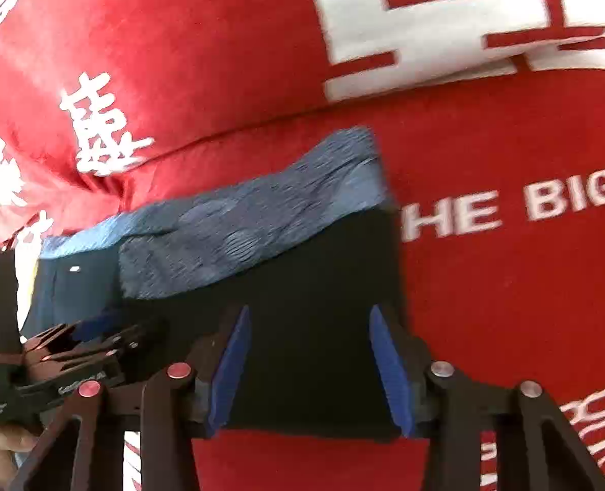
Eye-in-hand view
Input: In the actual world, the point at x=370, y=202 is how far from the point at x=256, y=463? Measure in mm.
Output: I'd say 201 millimeters.
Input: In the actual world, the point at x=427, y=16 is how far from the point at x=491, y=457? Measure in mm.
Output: I'd say 285 millimeters.
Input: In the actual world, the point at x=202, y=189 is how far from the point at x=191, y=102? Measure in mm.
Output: I'd say 91 millimeters.
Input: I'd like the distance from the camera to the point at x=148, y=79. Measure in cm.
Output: It's 22.6 centimeters away.
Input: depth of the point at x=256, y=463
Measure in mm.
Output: It's about 192 millimeters away.
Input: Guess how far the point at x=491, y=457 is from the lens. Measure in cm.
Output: The depth is 12.9 centimeters.
